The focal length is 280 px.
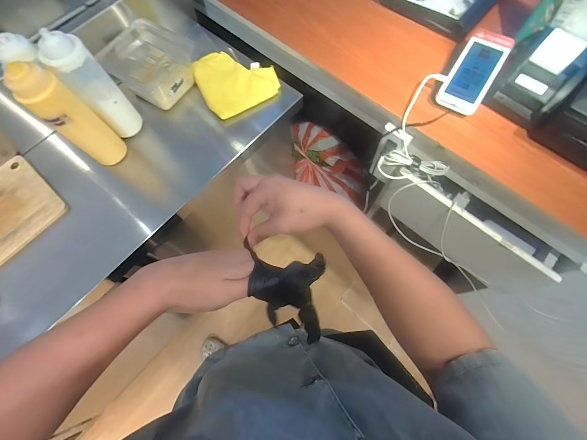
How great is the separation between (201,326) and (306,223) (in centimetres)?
115.5

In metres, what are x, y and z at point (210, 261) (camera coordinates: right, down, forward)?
(-0.088, 0.044, 0.300)

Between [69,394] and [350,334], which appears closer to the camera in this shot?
[69,394]

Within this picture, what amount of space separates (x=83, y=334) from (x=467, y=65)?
0.73 metres

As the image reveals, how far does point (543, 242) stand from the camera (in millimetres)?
597

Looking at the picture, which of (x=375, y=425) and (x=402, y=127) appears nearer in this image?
(x=375, y=425)

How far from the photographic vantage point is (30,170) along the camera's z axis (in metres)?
0.62

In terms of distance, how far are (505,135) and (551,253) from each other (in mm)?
274

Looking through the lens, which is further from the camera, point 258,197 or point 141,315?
point 258,197

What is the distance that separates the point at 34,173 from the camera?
2.020 feet

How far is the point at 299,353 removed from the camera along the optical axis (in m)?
0.37

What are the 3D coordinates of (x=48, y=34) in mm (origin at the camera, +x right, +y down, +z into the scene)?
(-393, -298, 454)

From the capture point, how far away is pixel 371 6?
0.66 metres

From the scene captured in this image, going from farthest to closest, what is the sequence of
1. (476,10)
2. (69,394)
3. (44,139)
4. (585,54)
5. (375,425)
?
(44,139) → (476,10) → (585,54) → (69,394) → (375,425)

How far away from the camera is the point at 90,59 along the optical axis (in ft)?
1.63

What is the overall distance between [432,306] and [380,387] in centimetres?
11.0

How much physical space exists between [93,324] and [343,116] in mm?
1093

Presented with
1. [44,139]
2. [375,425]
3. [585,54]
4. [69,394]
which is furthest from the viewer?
[44,139]

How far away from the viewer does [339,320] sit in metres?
1.31

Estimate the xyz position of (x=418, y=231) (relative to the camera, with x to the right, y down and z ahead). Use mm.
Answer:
(334, 31, 755)

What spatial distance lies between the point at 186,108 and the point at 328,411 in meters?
0.69

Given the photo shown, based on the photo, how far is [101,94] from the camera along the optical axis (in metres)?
0.54

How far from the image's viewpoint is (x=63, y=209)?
59.2 cm
